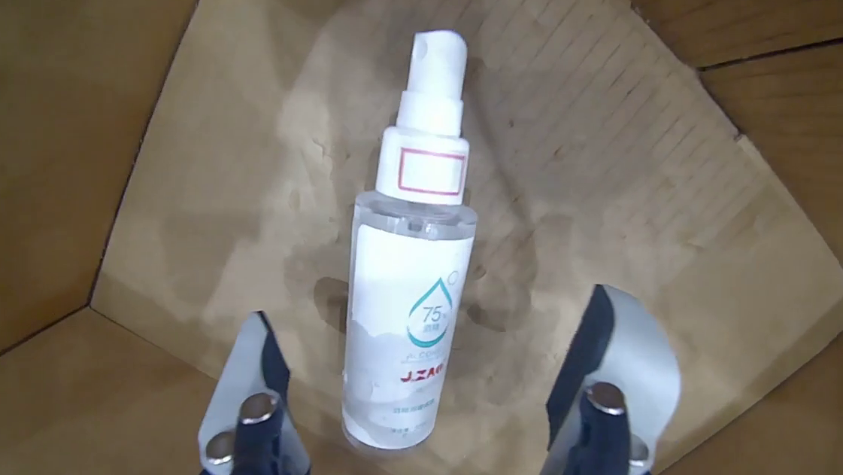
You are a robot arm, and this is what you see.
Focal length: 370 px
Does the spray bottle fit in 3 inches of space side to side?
Yes.
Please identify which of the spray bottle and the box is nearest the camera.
spray bottle
